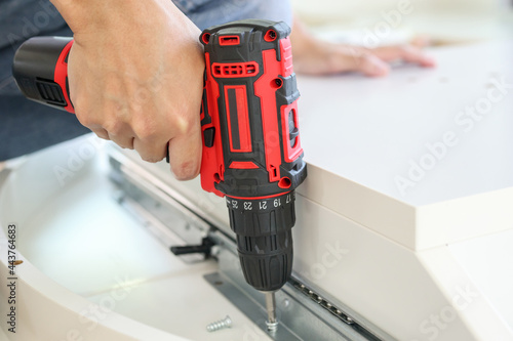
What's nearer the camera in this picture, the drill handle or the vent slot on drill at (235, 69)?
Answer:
The vent slot on drill
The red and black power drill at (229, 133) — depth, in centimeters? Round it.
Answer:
Approximately 54 centimeters
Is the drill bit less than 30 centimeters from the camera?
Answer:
No
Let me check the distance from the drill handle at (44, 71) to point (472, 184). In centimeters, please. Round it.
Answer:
Approximately 31 centimeters
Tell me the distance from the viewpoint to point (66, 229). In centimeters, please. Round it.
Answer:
Approximately 76 centimeters
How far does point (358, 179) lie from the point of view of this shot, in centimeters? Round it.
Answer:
Approximately 52 centimeters
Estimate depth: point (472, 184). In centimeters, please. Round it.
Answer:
Approximately 51 centimeters
